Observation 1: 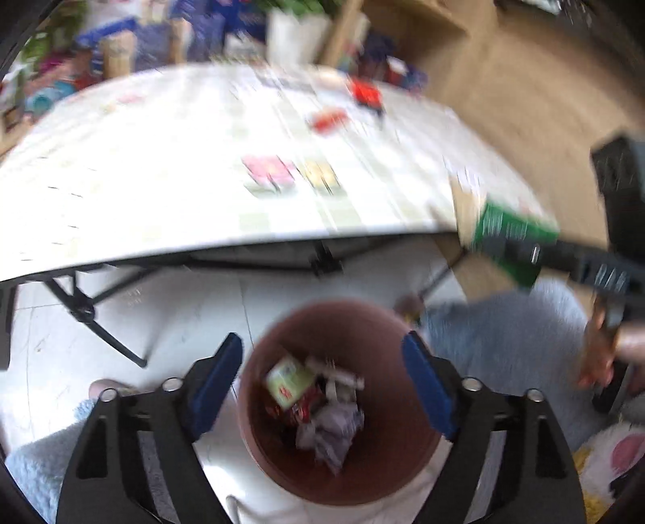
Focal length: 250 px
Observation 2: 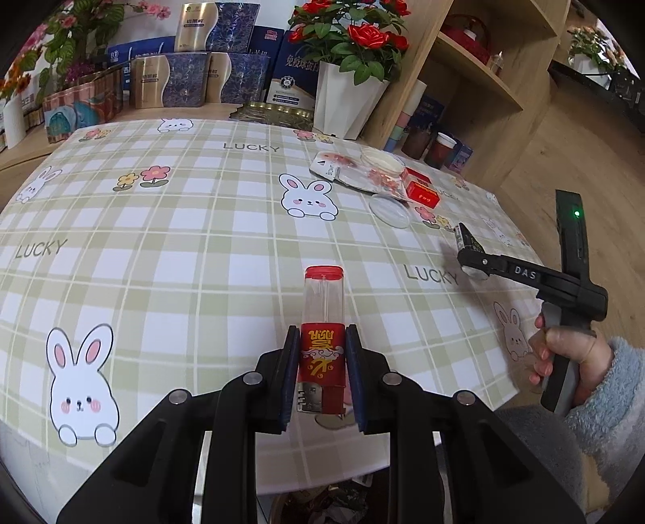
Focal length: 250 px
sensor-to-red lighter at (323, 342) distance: 11.1 cm
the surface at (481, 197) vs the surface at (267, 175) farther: the surface at (481, 197)
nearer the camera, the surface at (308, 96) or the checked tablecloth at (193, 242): the checked tablecloth at (193, 242)
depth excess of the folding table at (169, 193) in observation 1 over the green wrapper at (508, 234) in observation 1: 2.1 cm
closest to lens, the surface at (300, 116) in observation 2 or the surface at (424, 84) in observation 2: the surface at (424, 84) in observation 2
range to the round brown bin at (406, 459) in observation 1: 23.1 cm
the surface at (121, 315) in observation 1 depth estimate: 50.3 cm
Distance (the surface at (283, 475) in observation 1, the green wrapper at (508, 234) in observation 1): 28.3 cm
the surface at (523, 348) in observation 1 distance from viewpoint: 22.2 cm
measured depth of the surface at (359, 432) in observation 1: 37.0 cm
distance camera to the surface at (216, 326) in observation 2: 16.6 cm
